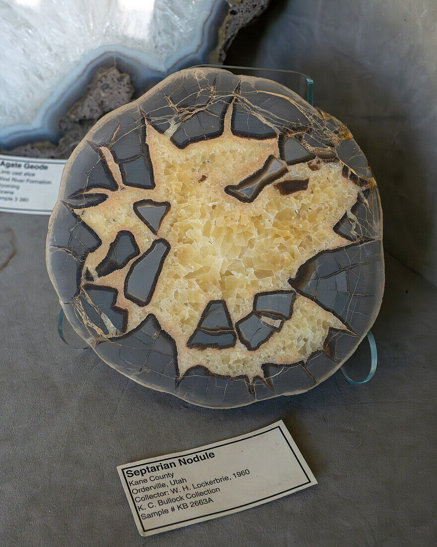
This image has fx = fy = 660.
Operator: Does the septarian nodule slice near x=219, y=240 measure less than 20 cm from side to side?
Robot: yes
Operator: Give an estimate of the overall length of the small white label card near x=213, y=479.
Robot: approximately 8.6 cm
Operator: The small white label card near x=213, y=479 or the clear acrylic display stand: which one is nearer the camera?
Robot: the small white label card
